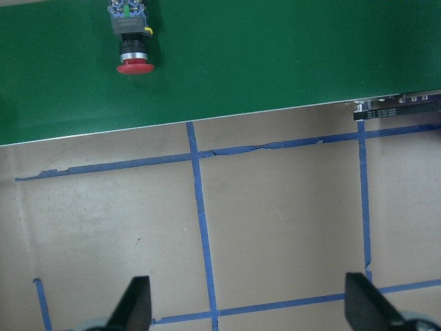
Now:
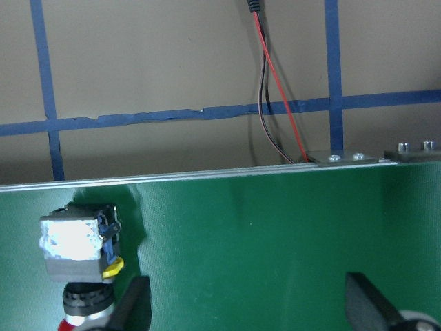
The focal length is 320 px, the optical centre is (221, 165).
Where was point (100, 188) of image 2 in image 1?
out of view
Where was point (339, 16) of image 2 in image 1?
out of view
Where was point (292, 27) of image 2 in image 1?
out of view
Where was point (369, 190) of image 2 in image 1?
out of view
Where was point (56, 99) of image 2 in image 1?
out of view
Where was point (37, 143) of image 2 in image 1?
out of view
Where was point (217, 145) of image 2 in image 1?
out of view
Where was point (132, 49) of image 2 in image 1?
out of view
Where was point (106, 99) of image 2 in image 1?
out of view
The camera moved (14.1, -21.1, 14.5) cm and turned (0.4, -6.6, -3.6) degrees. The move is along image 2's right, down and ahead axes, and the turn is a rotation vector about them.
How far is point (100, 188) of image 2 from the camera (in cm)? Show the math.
In image 1: out of view, so can't triangulate
Estimated depth ≈ 20.5 cm
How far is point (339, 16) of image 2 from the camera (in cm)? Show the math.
In image 1: out of view, so can't triangulate
Estimated depth ≈ 24.5 cm
